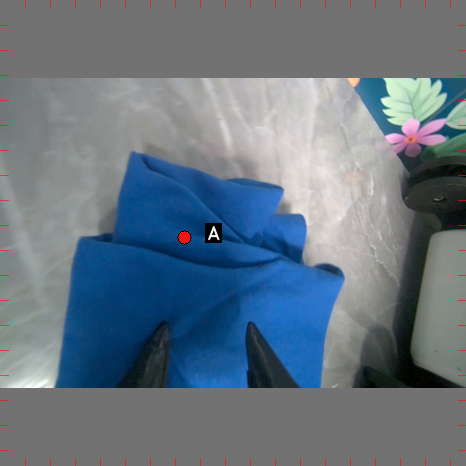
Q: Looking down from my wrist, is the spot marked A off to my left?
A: yes
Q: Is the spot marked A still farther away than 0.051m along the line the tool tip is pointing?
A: no
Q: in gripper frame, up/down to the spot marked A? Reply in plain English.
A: In the gripper frame, the vertical correction needed to align with the spot marked A is 0.035m up.
